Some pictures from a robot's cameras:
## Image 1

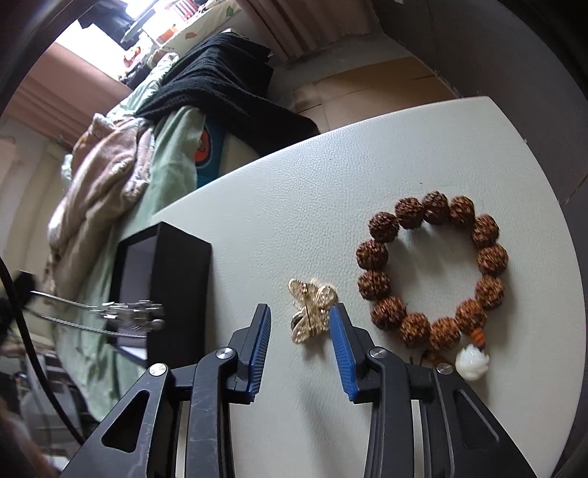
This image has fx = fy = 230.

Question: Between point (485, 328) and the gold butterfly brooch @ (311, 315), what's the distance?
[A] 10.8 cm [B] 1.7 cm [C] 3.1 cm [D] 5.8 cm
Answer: [A]

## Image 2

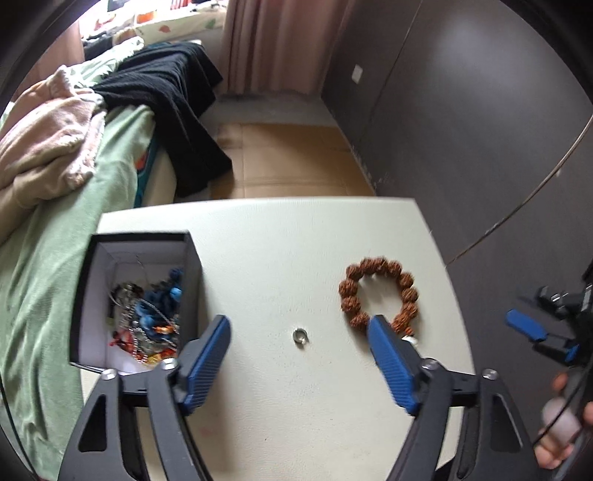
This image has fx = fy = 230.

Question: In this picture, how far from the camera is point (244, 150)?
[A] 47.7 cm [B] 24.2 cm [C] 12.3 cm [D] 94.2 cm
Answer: [D]

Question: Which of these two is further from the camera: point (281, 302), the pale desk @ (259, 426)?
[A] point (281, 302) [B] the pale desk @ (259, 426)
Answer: [A]

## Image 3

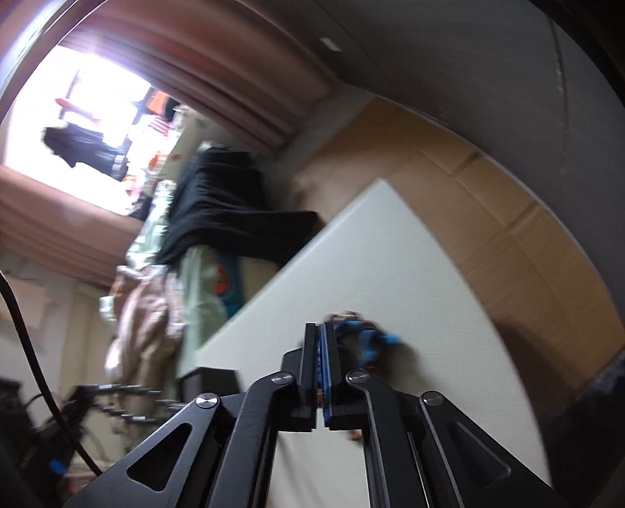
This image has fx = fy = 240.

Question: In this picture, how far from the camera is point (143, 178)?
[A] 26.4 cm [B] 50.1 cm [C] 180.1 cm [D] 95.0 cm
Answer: [C]

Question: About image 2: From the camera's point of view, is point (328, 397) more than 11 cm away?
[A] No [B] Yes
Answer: [B]

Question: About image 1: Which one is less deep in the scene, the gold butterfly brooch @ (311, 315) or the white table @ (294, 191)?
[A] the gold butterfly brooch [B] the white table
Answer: [A]

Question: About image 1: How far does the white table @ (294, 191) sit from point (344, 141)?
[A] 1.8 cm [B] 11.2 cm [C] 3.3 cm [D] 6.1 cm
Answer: [D]

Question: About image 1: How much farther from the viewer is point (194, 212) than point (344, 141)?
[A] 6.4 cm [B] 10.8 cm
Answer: [A]

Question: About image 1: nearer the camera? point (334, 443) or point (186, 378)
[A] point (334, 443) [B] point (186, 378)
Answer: [B]

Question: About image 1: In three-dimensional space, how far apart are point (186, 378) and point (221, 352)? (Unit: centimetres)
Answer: 1.8 cm.

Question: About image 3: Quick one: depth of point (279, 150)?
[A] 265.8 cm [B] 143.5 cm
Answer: [B]

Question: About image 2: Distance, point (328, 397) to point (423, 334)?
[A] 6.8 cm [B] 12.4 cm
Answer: [B]

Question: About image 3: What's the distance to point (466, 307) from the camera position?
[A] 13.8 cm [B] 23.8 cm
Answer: [A]

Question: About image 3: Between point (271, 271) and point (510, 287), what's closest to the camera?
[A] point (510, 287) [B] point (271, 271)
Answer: [A]

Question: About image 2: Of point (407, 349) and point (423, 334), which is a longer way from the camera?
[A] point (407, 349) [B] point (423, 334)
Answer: [B]

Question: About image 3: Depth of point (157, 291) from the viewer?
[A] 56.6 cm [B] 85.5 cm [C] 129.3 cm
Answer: [A]

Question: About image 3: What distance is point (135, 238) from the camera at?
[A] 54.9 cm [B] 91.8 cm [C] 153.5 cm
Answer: [C]

